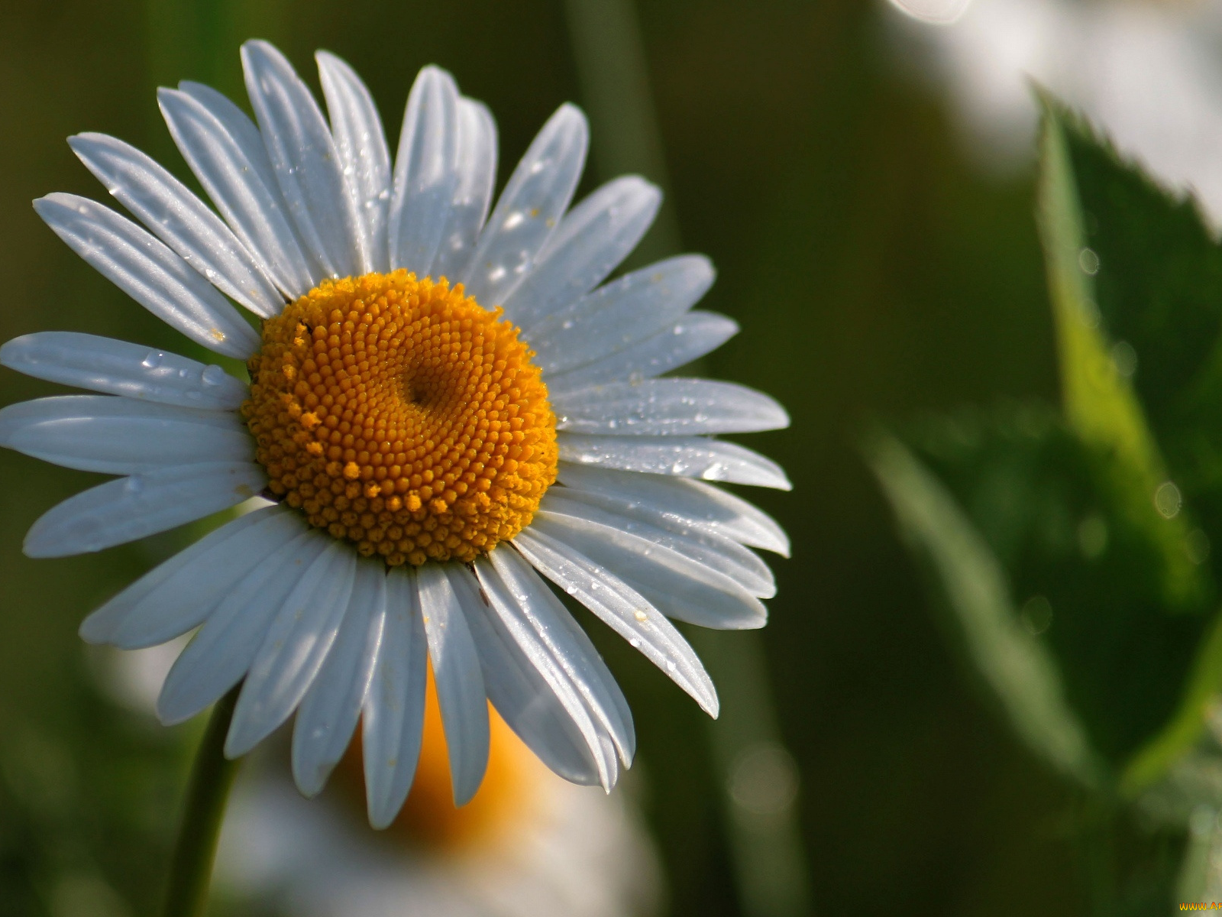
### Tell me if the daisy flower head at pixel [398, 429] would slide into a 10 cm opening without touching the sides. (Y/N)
Y

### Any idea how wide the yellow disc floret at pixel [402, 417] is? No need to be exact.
2 cm

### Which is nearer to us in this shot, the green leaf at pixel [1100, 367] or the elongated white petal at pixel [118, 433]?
the elongated white petal

